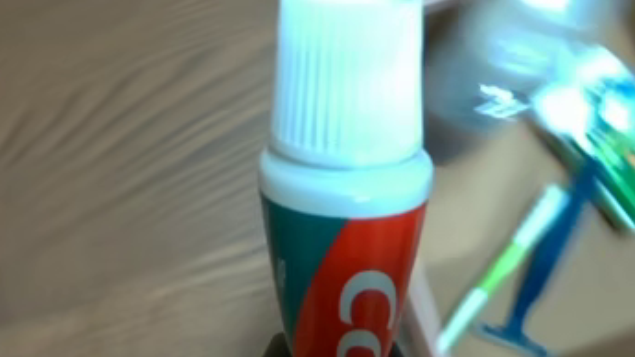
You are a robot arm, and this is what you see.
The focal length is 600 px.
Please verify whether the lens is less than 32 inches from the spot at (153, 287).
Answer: Yes
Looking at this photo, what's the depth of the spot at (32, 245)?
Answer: 13.9 inches
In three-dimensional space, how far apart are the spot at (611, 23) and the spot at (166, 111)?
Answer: 10.8 inches
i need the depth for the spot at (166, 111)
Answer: 14.1 inches
